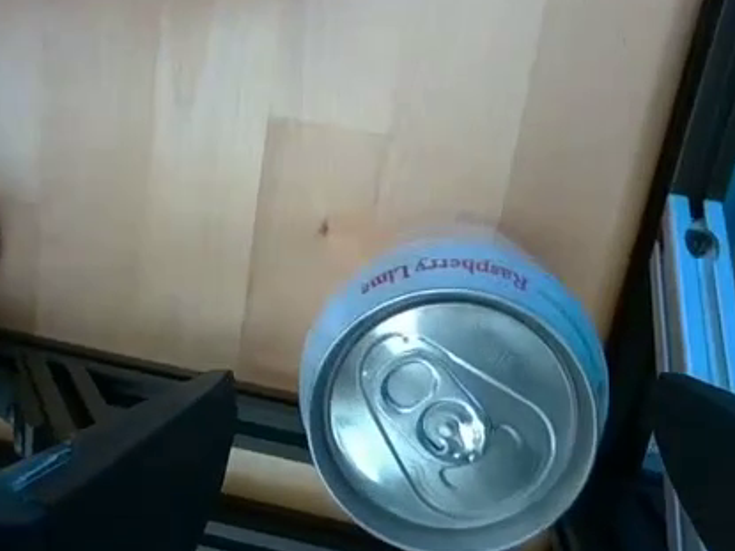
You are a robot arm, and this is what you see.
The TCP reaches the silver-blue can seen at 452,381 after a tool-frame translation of 0.2 inches right, 0.1 inches up and 0.1 inches forward.
